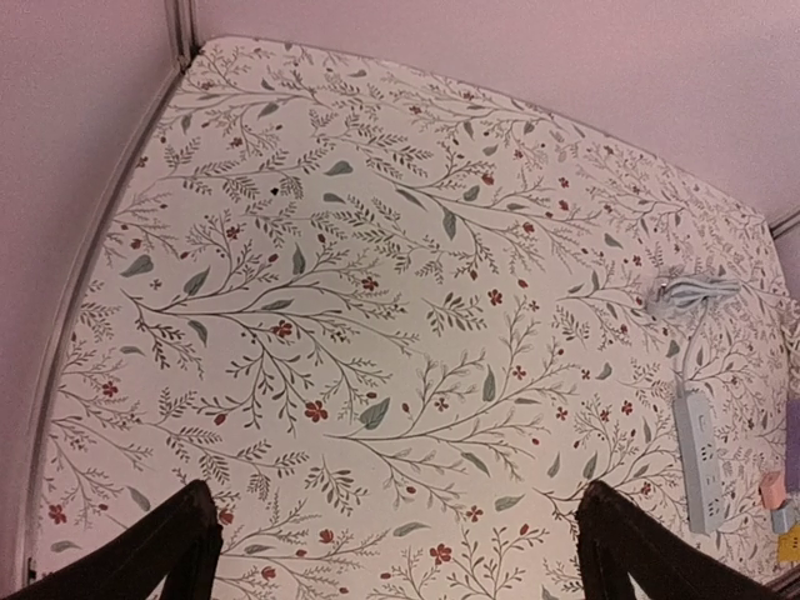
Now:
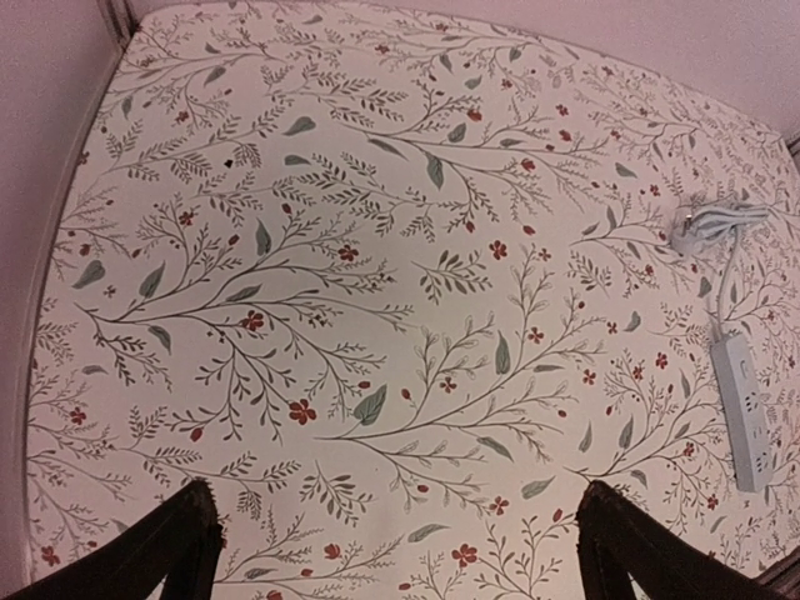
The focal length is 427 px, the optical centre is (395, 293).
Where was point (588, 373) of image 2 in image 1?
[561, 410]
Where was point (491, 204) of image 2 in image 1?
[493, 258]
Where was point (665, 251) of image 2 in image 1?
[640, 314]
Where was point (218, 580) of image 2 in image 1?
[220, 554]
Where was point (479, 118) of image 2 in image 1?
[491, 182]
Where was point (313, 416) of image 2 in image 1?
[324, 416]
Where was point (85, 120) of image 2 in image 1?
[141, 124]
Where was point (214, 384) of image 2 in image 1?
[242, 378]
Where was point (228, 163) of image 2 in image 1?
[274, 190]
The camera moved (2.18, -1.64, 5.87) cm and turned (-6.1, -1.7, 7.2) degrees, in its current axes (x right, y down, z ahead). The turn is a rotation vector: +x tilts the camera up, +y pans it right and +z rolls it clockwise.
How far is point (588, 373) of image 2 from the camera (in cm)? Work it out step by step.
In image 1: (561, 410)
Lens distortion: too large to triangulate
Depth by eye ≈ 33.8 cm
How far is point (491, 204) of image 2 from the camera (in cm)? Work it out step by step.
In image 1: (493, 258)
Lens distortion: small
Without the rotation = (493, 258) rotated by (6.1, 1.7, -7.2) degrees = (500, 198)
Parallax in x = 500 - 491 = 9 px, too small to triangulate
Depth by eye ≈ 37.1 cm
